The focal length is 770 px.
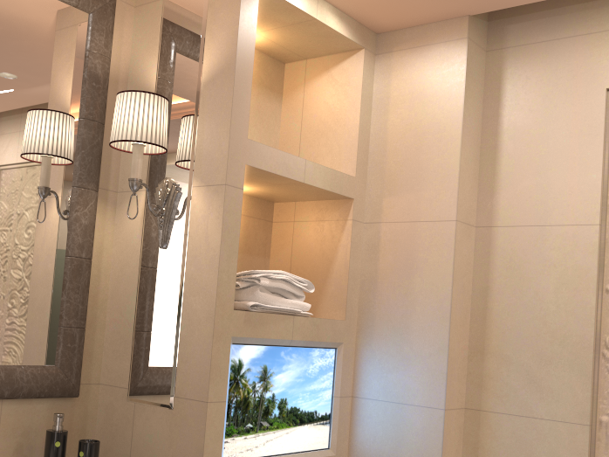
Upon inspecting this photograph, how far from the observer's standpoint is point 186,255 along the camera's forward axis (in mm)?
2348

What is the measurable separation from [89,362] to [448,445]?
1.23m

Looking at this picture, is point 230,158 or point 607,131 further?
point 607,131

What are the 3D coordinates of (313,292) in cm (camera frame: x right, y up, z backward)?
(3, -24, -289)

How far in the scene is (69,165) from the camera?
2.41m

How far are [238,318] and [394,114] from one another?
1.03 metres

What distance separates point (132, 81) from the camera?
8.60 ft

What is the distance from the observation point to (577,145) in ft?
8.57

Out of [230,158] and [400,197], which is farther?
[400,197]

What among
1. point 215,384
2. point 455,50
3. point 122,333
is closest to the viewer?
point 215,384

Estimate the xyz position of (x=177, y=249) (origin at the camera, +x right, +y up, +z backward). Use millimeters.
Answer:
(-391, -65, -2367)

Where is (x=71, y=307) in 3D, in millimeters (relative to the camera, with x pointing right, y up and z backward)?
(-727, -245, -2382)

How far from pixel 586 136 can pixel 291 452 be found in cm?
142

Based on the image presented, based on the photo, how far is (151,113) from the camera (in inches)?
89.8

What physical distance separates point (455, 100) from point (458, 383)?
3.21 ft

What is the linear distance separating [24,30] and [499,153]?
1621mm

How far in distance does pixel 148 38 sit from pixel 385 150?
93cm

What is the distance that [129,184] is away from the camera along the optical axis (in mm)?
2311

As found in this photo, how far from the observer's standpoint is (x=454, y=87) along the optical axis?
9.03 ft

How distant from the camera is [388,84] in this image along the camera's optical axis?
2916 mm

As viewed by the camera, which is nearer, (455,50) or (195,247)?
(195,247)

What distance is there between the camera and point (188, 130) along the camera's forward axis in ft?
7.92

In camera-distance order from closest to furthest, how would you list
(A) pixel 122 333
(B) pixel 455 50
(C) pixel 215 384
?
1. (C) pixel 215 384
2. (A) pixel 122 333
3. (B) pixel 455 50
